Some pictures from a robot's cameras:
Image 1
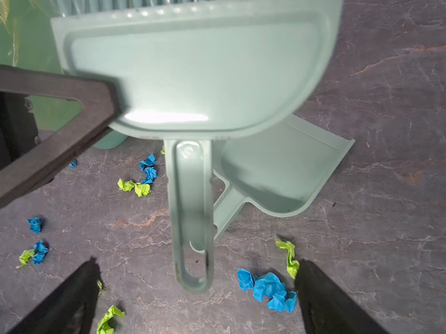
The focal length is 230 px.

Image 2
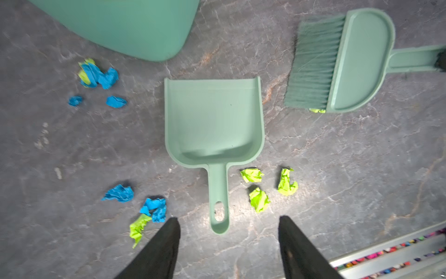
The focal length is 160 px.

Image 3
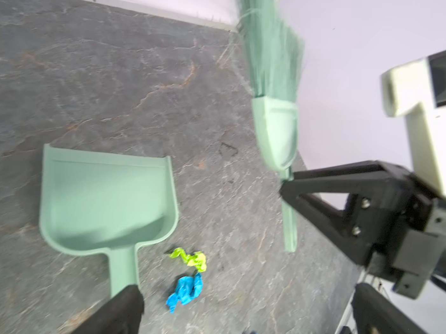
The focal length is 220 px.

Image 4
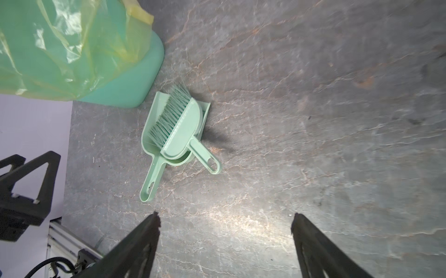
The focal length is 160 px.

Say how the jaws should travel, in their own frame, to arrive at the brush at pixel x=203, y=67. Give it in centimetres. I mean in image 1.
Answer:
That's 0.4 centimeters to the right, 7.0 centimeters up and 3.7 centimeters forward.
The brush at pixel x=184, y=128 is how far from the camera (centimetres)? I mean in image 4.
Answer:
It's 29.8 centimeters away.
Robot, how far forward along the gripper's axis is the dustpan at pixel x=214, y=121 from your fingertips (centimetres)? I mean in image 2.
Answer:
17.1 centimeters along the approach axis.
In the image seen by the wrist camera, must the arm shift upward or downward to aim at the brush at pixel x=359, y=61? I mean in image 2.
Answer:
Looks like up.
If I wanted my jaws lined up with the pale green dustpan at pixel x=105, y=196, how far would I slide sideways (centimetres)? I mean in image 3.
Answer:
Around 17.2 centimeters to the left.
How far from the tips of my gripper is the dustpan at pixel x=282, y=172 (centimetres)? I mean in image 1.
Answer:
Roughly 22.7 centimeters.
